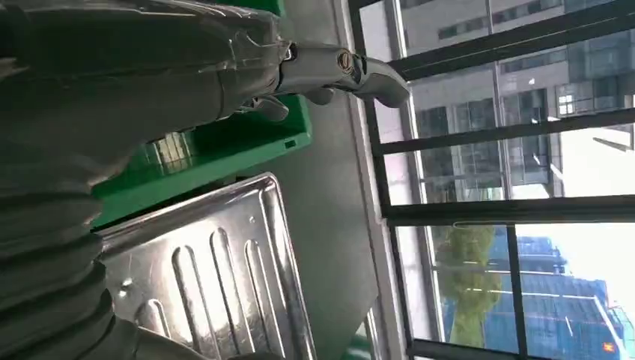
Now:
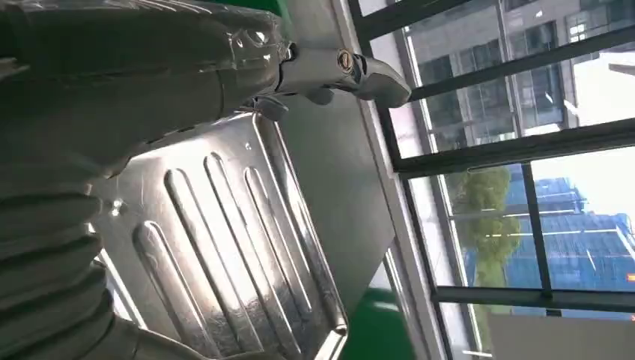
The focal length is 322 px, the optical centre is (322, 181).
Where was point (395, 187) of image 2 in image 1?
[381, 233]
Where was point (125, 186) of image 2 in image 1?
[136, 266]
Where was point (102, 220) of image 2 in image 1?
[111, 302]
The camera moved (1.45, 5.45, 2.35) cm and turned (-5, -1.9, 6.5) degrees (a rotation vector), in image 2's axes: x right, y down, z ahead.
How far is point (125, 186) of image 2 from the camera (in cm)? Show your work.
In image 1: (136, 266)
Lens distortion: small
Without the rotation = (136, 266) rotated by (5, 1.9, -6.5) degrees = (162, 254)
Shift in y = 254 − 186 = 68 px
Pixels from centre = 254 − 181 = 73 px
Depth = (focal length × move down − pixels from centre × move ahead) ÷ shift = (322 × 5.45 − 73 × 2.35) ÷ 68 = (1754.9 − 171.55) ÷ 68 = 1583.35 ÷ 68 = 23.3 cm
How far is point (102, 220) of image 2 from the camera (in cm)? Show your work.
In image 1: (111, 302)
Lens distortion: small
Without the rotation = (111, 302) rotated by (5, 1.9, -6.5) degrees = (145, 290)
Shift in y = 290 − 220 = 70 px
Pixels from centre = 290 − 181 = 109 px
Depth = (focal length × move down − pixels from centre × move ahead) ÷ shift = (322 × 5.45 − 109 × 2.35) ÷ 70 = (1754.9 − 256.15) ÷ 70 = 1498.75 ÷ 70 = 21.4 cm
